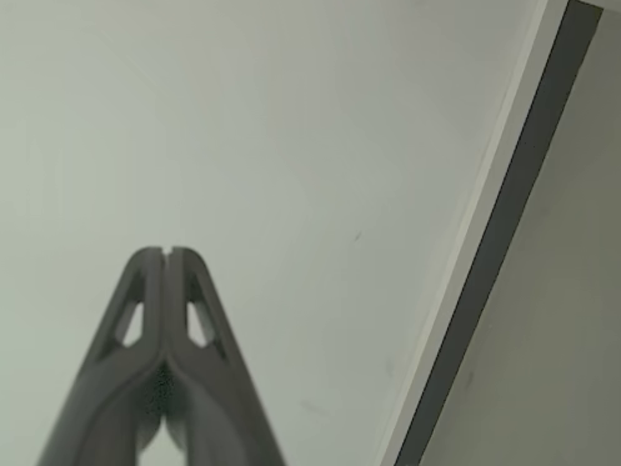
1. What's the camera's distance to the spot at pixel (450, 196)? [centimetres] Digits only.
76.9
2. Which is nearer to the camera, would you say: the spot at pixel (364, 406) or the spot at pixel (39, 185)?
spot at pixel (39, 185)
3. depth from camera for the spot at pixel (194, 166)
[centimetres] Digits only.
66.6
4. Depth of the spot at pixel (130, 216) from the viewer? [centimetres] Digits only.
67.3
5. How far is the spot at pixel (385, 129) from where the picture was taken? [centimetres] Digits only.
70.5
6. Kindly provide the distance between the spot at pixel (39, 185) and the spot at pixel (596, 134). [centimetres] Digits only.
60.7
